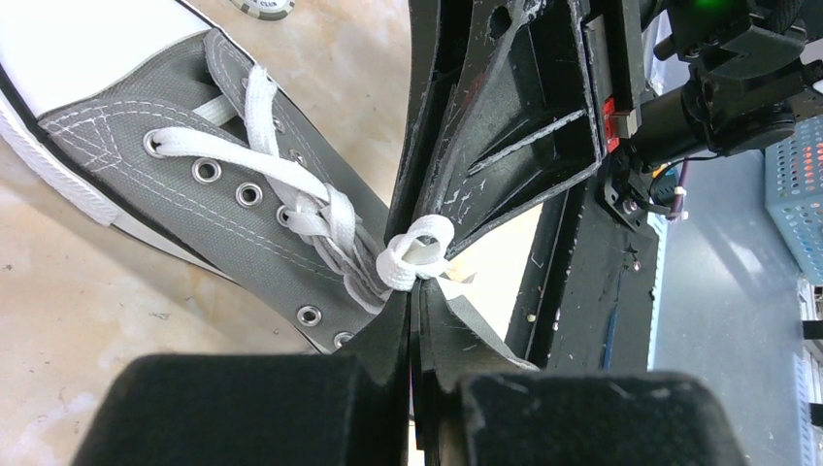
(1) After turning the image 90 degrees clockwise, is the knot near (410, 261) below or above the sneaker?
Solution: below
(2) Two claims: the sneaker is to the left of the knot, or the sneaker is to the right of the knot, from the camera's view. Which direction appears in the true claim: right or left?
Solution: left
